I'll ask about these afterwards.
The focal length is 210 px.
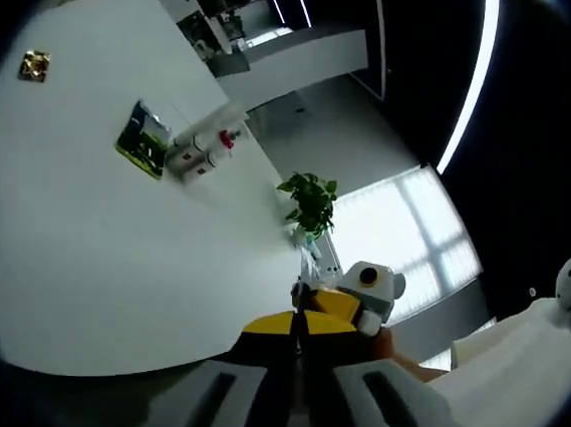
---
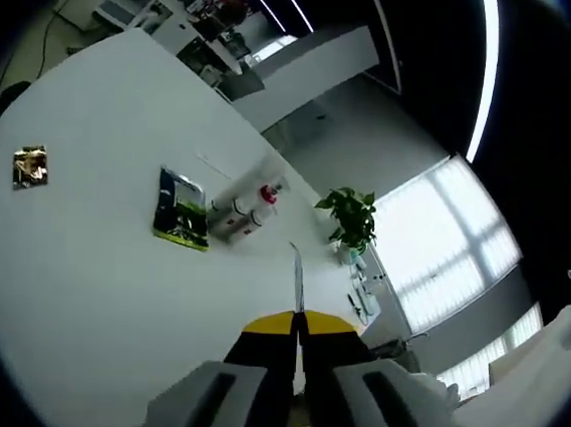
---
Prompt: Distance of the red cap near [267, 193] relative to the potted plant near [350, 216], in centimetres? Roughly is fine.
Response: 78

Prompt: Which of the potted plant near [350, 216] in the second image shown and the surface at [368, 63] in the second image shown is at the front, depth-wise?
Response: potted plant near [350, 216] in the second image shown

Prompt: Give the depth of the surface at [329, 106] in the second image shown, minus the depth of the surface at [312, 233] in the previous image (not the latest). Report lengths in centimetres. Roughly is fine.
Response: 209

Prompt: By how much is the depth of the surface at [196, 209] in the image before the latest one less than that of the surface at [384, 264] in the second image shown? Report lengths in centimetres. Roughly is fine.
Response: 186

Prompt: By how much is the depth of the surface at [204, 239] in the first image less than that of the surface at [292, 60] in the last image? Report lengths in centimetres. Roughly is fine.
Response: 175

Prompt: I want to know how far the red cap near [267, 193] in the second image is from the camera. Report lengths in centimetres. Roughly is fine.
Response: 40

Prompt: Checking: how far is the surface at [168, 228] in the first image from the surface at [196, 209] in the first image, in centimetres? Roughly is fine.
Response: 11

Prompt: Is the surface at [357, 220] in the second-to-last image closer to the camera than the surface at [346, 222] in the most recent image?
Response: nope

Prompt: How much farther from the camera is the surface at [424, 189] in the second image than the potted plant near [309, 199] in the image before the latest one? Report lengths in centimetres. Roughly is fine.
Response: 115

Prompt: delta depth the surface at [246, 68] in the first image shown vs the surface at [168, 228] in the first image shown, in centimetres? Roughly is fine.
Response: 137

